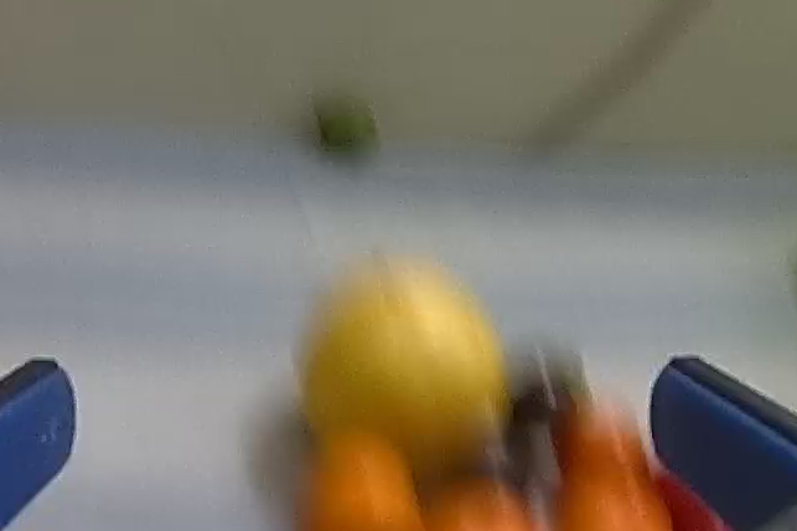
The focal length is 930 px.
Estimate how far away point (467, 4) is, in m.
0.483
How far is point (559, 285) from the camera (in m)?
0.408
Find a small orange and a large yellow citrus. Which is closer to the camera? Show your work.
Small orange: pixel (362, 514), depth ≈ 22.9 cm
Large yellow citrus: pixel (403, 356), depth ≈ 26.3 cm
Compare the depths: 22.9 < 26.3
Closer to the camera: small orange
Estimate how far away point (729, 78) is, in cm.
54.8
